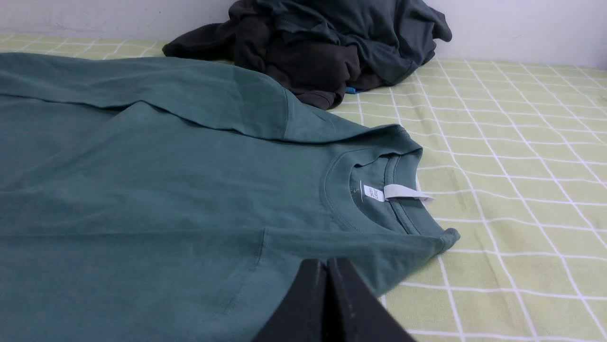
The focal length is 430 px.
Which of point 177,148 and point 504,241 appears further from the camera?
point 177,148

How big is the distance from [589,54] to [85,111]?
78.5cm

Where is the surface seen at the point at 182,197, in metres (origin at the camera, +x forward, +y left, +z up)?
(0.388, 0.117, -0.017)

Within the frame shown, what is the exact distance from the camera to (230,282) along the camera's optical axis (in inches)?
12.20

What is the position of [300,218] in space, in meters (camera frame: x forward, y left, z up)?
(0.372, 0.011, -0.034)

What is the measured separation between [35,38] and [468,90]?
718 mm

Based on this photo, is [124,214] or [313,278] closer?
[313,278]

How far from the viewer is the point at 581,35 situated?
72.4 cm

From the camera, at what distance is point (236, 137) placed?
1.586ft

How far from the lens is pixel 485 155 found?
1.578ft

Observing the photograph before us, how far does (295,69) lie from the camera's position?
22.79 inches

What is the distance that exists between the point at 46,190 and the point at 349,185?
275 mm

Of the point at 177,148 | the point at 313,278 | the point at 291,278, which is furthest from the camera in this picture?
the point at 177,148

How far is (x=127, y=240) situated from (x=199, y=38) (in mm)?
425

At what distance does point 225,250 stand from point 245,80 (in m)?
0.247

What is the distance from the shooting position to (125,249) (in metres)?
0.329

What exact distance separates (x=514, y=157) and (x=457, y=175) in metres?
0.088

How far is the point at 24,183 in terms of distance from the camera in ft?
1.280

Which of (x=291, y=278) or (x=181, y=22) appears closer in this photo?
(x=291, y=278)

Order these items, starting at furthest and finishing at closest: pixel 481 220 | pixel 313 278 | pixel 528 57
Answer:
pixel 528 57 → pixel 481 220 → pixel 313 278

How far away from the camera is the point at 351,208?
385 millimetres

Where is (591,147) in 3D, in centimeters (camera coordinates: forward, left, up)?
(50.9, -32.8, 3.6)

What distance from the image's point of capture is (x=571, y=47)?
0.738m
